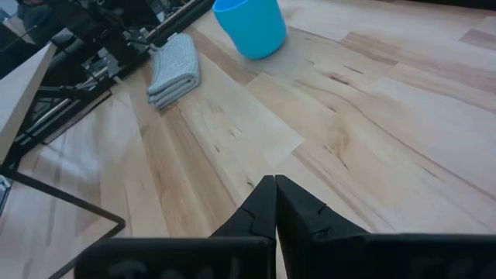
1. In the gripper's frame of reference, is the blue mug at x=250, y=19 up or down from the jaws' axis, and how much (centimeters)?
9.0 cm up.
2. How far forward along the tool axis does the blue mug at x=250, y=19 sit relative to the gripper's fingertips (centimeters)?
Approx. 27.5 cm.
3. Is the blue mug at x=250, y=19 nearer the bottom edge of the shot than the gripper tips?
No.
